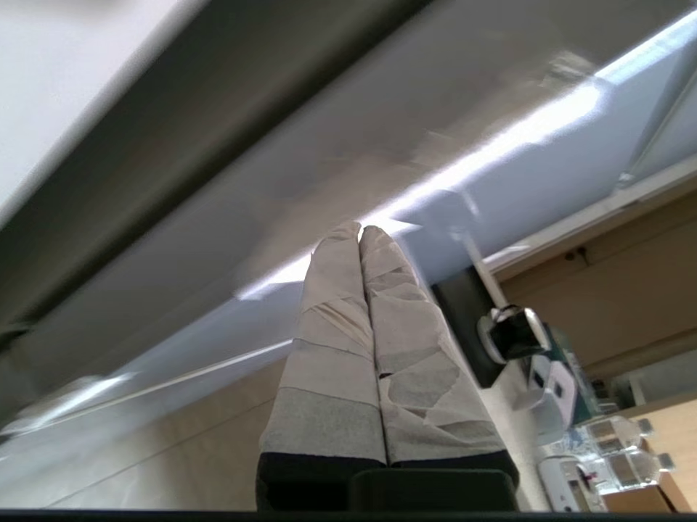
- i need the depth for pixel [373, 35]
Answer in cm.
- Approximately 14.4 cm.
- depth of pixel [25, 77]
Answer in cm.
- 13.9 cm from the camera.
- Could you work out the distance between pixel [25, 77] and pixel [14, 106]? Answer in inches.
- Just about 0.5 in.
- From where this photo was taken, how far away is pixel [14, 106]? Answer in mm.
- 147 mm, roughly.
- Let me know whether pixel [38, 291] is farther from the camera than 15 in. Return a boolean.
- false
